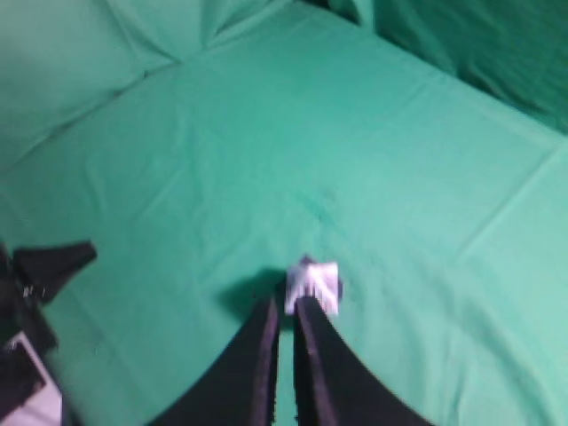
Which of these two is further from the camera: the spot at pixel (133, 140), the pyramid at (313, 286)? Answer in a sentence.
Checking the spot at pixel (133, 140) against the pyramid at (313, 286), the farther from the camera turns out to be the spot at pixel (133, 140).
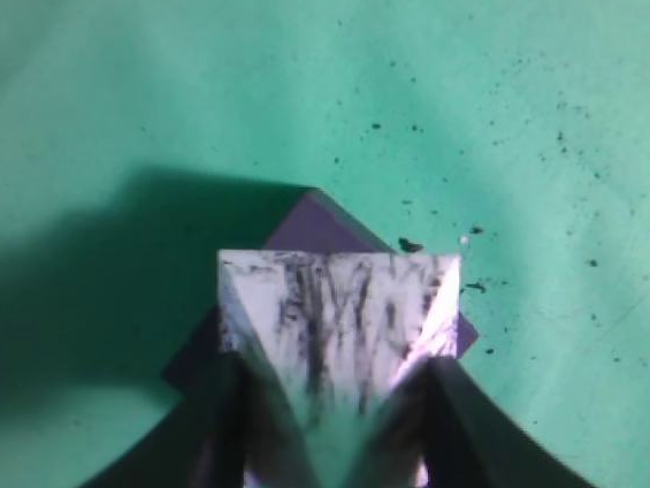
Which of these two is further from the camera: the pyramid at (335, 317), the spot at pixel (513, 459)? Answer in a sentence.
Checking the pyramid at (335, 317) against the spot at pixel (513, 459), the farther from the camera turns out to be the pyramid at (335, 317).
